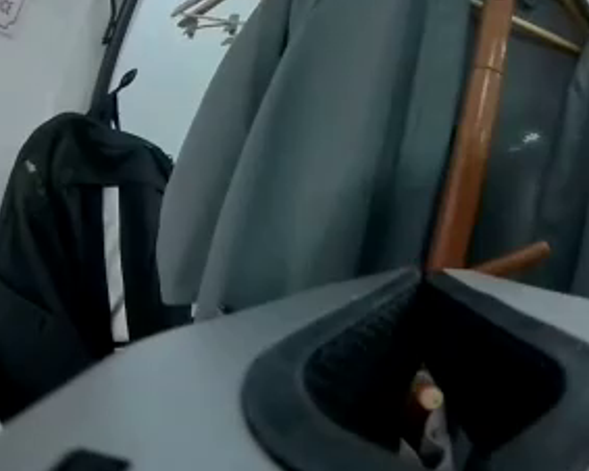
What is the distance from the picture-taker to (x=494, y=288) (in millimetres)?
87

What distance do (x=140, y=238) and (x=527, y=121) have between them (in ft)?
1.765

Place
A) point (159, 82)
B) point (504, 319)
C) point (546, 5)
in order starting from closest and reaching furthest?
point (504, 319) → point (546, 5) → point (159, 82)

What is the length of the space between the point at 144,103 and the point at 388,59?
0.778 m

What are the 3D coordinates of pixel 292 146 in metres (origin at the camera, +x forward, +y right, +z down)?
(0.303, -0.005, -0.083)

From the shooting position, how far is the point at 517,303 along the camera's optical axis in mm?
76

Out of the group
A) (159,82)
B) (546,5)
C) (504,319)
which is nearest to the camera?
(504,319)

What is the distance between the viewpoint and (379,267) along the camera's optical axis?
31.7 centimetres

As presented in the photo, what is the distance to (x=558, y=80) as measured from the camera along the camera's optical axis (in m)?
0.217

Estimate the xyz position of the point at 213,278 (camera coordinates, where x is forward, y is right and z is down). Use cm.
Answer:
(33.6, -7.9, 4.2)

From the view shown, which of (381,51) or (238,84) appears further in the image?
(238,84)

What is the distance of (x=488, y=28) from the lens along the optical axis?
7.97 inches

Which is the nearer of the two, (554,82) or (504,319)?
(504,319)

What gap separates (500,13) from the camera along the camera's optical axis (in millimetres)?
193

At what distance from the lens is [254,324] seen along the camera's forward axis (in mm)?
93

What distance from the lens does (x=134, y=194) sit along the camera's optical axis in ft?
1.664

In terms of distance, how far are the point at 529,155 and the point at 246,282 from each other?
1.018ft

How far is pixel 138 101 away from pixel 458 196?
0.849 m

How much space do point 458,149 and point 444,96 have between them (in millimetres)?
56

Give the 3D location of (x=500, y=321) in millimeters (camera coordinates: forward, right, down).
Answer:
(71, 49, 26)

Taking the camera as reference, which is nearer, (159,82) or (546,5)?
(546,5)

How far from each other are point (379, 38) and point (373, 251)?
21.3 cm

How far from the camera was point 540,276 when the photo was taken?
0.839 feet
